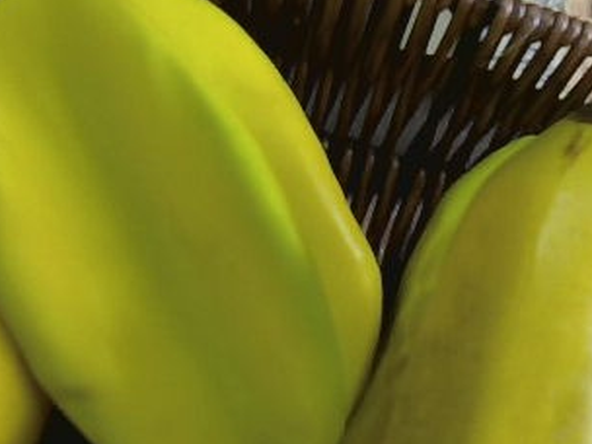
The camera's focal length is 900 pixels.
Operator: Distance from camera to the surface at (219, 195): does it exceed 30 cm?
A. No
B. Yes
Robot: A. No
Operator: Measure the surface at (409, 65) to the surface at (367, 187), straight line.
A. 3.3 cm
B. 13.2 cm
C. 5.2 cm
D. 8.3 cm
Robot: A. 3.3 cm
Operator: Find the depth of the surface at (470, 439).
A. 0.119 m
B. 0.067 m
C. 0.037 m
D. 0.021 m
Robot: A. 0.119 m
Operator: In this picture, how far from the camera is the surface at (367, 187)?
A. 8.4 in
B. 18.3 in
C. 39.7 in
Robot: A. 8.4 in
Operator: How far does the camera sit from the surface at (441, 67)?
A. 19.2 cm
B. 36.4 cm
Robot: A. 19.2 cm
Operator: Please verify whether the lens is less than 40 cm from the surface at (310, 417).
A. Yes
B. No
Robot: A. Yes
